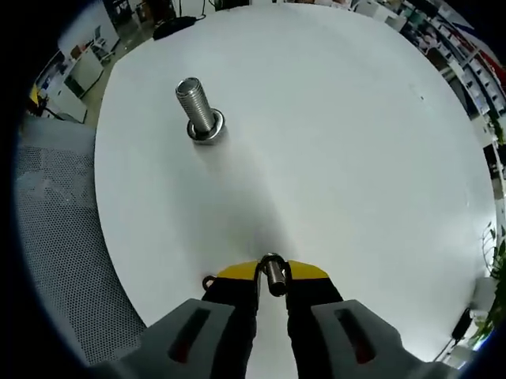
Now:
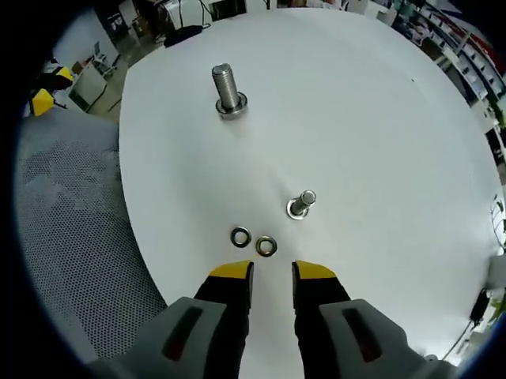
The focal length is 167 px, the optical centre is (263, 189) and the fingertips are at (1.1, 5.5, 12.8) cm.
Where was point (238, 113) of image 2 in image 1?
[213, 138]
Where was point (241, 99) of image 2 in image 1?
[217, 119]
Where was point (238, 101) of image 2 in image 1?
[213, 123]
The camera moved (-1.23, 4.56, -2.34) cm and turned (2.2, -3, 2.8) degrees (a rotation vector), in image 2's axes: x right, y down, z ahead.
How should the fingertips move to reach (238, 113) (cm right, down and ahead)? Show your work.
In image 1: (213, 138)
Lens distortion: too large to triangulate
Depth ≈ 17.2 cm
Right of the camera ≈ -2.8 cm
Down from the camera ≈ -8.5 cm
Offset = (right, down, depth) − fingertips = (-2.8, -8.5, 17.2) − (1.1, 5.5, 12.8) = (-3.9, -14.0, 4.4) cm
Between the fingers? no
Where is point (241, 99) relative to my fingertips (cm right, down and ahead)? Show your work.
In image 1: (217, 119)
Lens distortion: too large to triangulate
Depth ≈ 16.8 cm
Right of the camera ≈ -2.5 cm
Down from the camera ≈ -10.2 cm
Offset = (right, down, depth) − fingertips = (-2.5, -10.2, 16.8) − (1.1, 5.5, 12.8) = (-3.6, -15.7, 4.0) cm
Between the fingers? no
